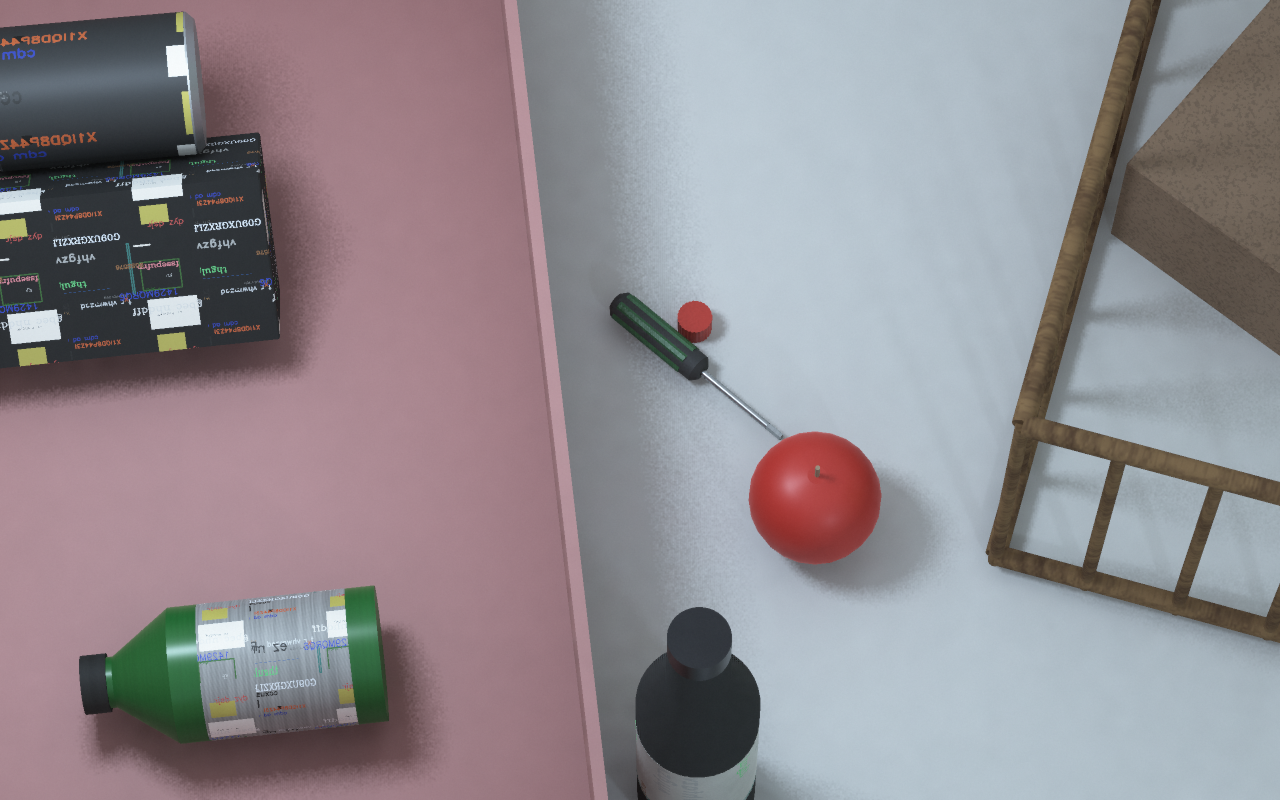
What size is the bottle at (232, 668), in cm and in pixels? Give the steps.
Real size ~ 15.5 cm
Edge pixels: (80, 685), (383, 653)
Size in the image = sqrt((383 - 80)**2 + (685 - 653)**2) = 305 px
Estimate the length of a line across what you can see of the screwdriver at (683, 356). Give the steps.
Real size ~ 11.7 cm
Edge pixels: (614, 299), (782, 437)
Size in the image = sqrt((782 - 614)**2 + (437 - 299)**2) = 217 px
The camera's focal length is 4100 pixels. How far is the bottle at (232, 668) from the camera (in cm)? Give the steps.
Depth = focal length * real size / size in the image = 4100 * 15.5 / 305 = 208.4 cm
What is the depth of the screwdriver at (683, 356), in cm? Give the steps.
Depth = focal length * real size / size in the image = 4100 * 11.7 / 217 = 221.1 cm
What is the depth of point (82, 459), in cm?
216.1
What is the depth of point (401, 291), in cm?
219.8
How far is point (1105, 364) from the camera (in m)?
2.18
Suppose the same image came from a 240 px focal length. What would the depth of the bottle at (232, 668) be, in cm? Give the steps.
Depth = focal length * real size / size in the image = 240 * 15.5 / 305 = 12.2 cm
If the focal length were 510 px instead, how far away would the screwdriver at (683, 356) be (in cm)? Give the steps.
Depth = focal length * real size / size in the image = 510 * 11.7 / 217 = 27.5 cm
